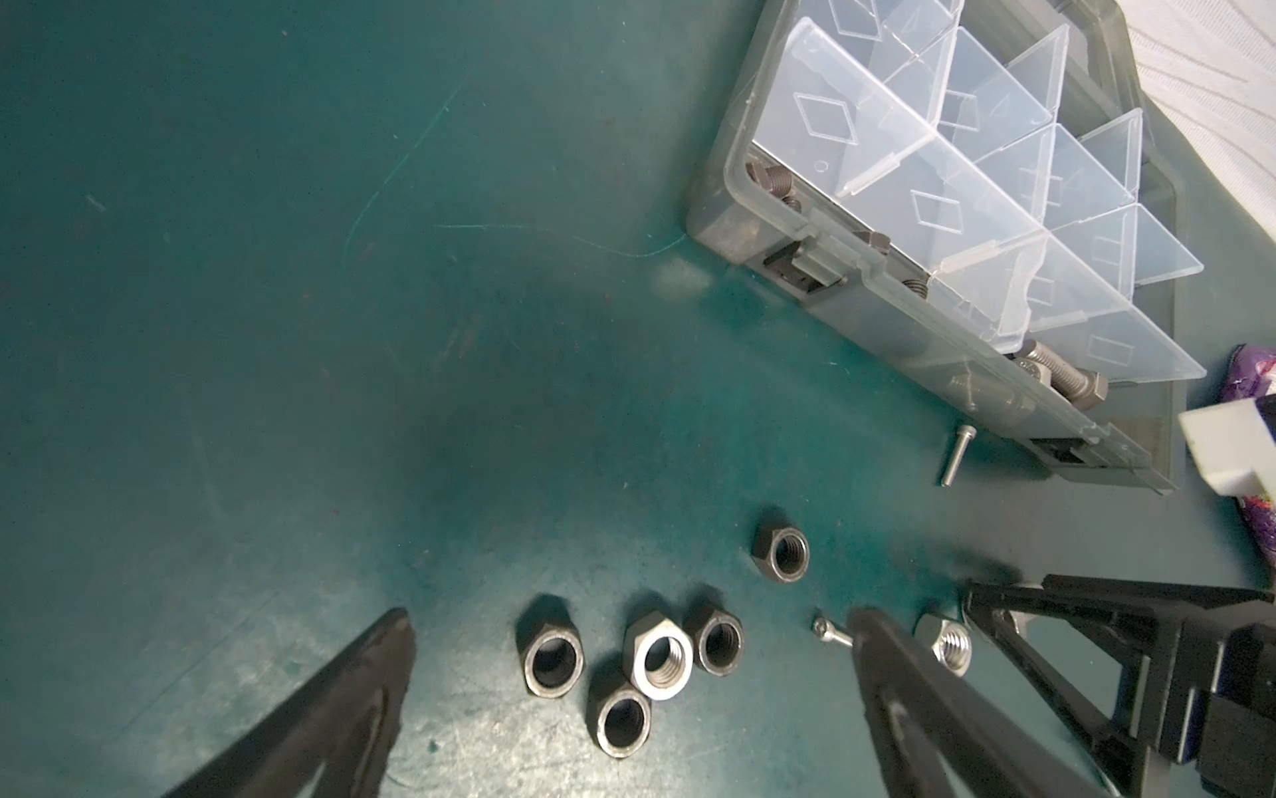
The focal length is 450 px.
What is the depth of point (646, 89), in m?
0.206
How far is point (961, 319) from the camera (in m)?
0.219
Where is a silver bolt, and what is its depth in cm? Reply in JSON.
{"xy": [963, 430], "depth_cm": 24.8}
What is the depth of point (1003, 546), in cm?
25.5
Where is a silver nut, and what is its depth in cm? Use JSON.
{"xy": [658, 644], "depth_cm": 16.9}
